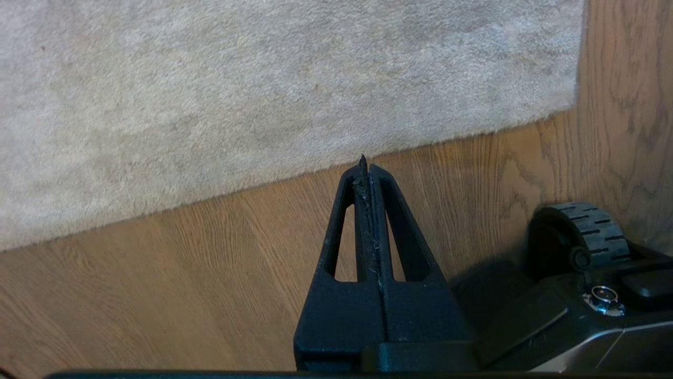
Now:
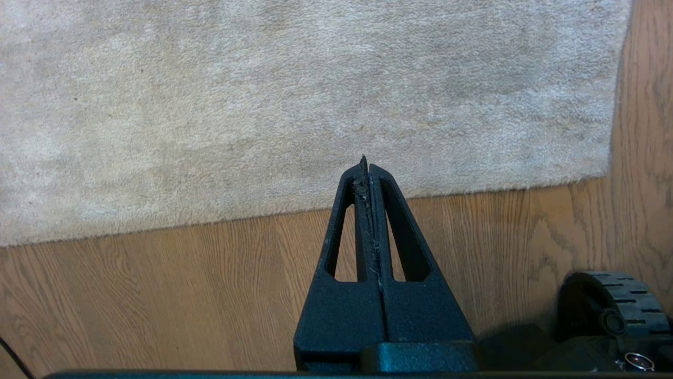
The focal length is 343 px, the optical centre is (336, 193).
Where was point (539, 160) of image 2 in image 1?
[506, 101]
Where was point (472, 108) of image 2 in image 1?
[434, 51]
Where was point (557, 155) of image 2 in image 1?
[525, 93]
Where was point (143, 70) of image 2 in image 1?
[44, 48]
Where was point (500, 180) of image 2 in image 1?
[468, 127]
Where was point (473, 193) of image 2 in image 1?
[441, 143]
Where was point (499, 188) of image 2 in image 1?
[468, 135]
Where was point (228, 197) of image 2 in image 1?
[183, 180]
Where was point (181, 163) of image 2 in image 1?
[121, 151]
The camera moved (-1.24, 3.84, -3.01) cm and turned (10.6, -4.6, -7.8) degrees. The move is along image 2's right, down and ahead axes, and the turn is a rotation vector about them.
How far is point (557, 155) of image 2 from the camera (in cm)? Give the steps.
In image 1: (525, 93)
Lens distortion: small
With the camera's turn undone = (525, 93) rotated by (-10.6, 4.6, 7.8) degrees = (564, 184)
Disparity in y = 184 - 155 = 29 px
Pixels from centre = 184 - 193 = -9 px
Depth = (focal length * move down - pixels from centre * move ahead) / disparity = (343 * 3.84 - (-9) * (-3.01)) / 29 = (1317.12 - 27.09) / 29 = 1290.03 / 29 = 44.5 cm
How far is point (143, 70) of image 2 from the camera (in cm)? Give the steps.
In image 1: (44, 48)
Lens distortion: small
With the camera's turn undone = (44, 48) rotated by (-10.6, 4.6, 7.8) degrees = (120, 93)
Disparity in x = 120 - 143 = -23 px
Pixels from centre = 120 - 336 = -216 px
Depth = (focal length * move right - pixels from centre * move ahead) / disparity = (343 * (-1.24) - (-216) * (-3.01)) / (-23) = (-425.32 - 650.16) / (-23) = -1075.48 / (-23) = 46.8 cm
